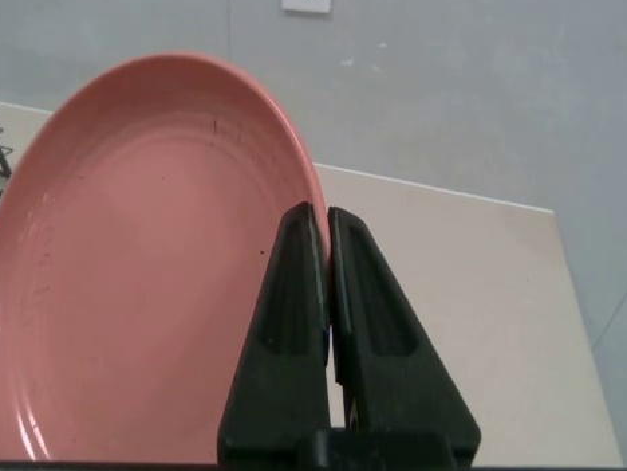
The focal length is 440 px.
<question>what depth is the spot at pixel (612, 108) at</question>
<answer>Approx. 68.1 cm</answer>
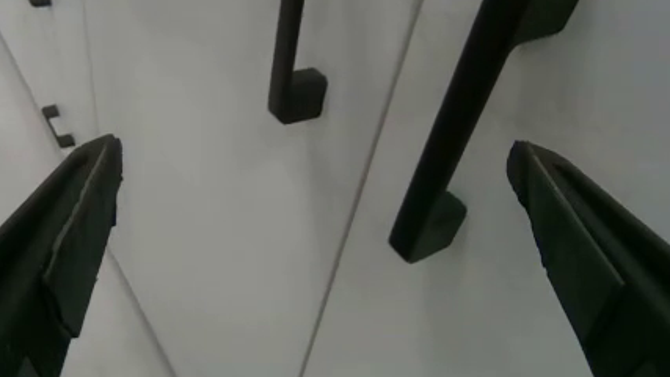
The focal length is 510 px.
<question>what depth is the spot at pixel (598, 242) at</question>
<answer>Approx. 9.8 cm</answer>
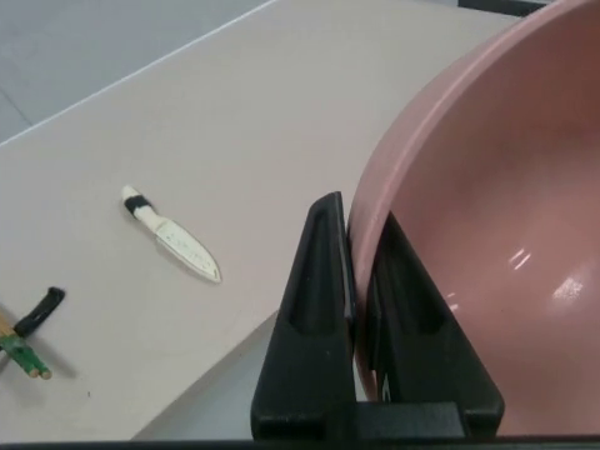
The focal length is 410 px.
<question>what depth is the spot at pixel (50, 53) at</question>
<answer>Approx. 65.6 cm</answer>
